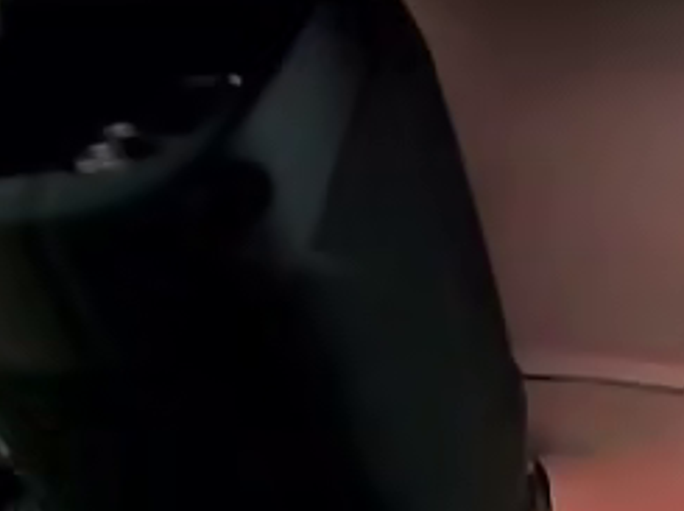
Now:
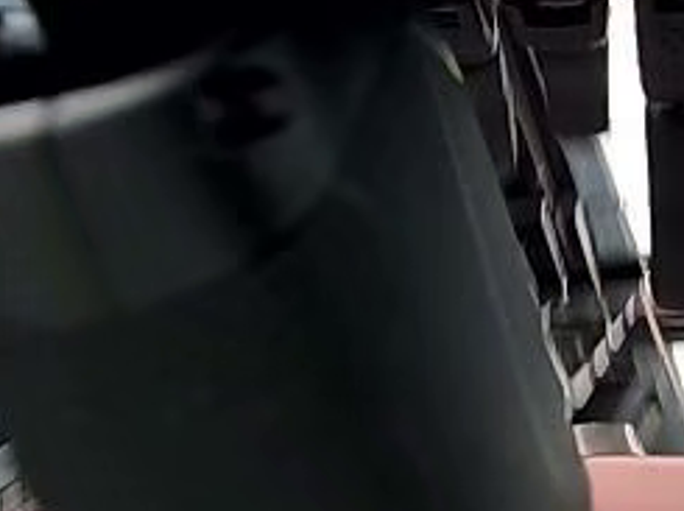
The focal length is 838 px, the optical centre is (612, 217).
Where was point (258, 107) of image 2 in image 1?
on the gripper
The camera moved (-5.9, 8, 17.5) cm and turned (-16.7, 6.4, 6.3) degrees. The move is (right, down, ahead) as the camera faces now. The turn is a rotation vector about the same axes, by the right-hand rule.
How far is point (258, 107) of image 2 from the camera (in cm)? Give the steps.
Same point in image 1: it moves with the camera, so can't triangulate
Depth by eye: about 4.6 cm
